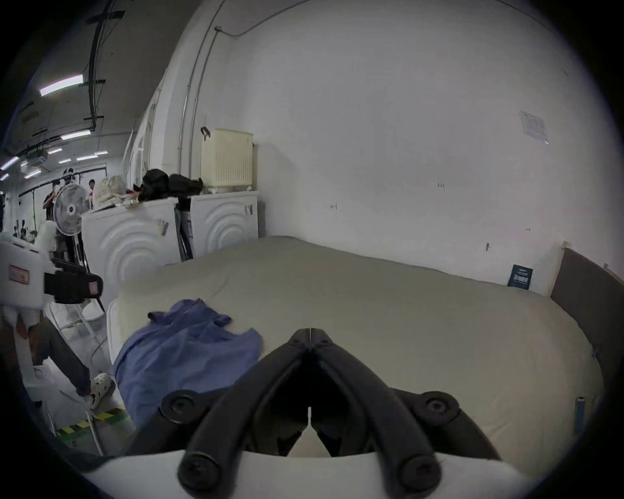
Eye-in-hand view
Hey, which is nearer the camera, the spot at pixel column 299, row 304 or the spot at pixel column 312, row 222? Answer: Of the spot at pixel column 299, row 304 and the spot at pixel column 312, row 222, the shallower in depth is the spot at pixel column 299, row 304.
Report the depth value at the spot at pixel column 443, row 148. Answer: Along the camera's viewing axis, the spot at pixel column 443, row 148 is 28.7 in out.
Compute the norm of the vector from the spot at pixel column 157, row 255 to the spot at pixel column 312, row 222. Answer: The spot at pixel column 312, row 222 lies at a distance from the spot at pixel column 157, row 255 of about 39.6 in.
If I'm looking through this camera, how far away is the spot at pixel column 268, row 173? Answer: The spot at pixel column 268, row 173 is at a depth of 55.2 in.
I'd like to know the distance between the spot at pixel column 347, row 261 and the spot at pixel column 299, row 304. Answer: A straight line from the spot at pixel column 347, row 261 to the spot at pixel column 299, row 304 would be 18.6 in long.
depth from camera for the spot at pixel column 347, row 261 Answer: In camera coordinates, the spot at pixel column 347, row 261 has a depth of 37.8 in.
